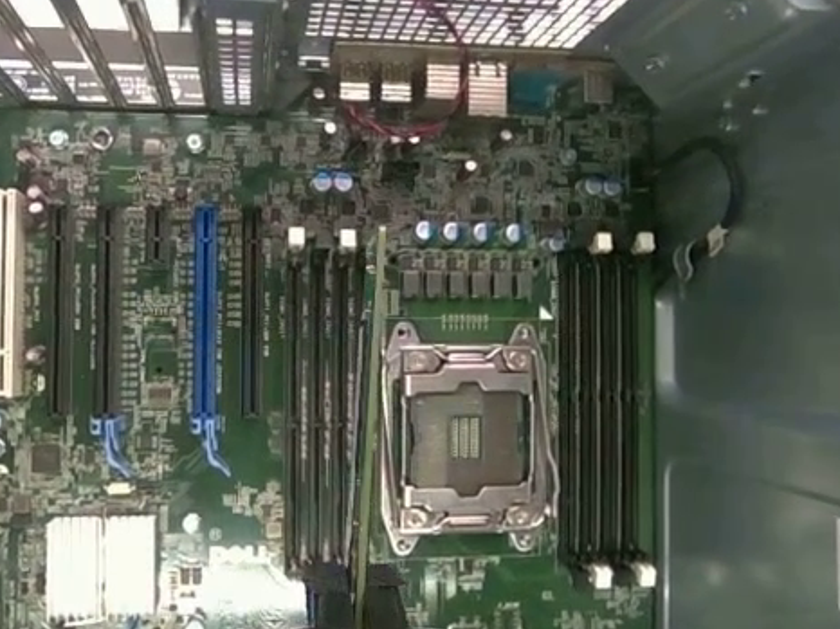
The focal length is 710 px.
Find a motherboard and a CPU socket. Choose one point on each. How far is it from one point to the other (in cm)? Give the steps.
Motherboard: pixel (157, 283), depth ≈ 30.8 cm
CPU socket: pixel (469, 460), depth ≈ 31.7 cm
Gap across the image ≈ 15.8 cm
Depth gap = 31.7 - 30.8 = 0.9 cm
Total distance = √(gap across the image² + depth gap²) = √(15.8² + 0.9²) = 15.8 cm
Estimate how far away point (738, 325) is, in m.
0.278
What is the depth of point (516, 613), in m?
0.320
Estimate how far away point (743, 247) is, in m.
0.275
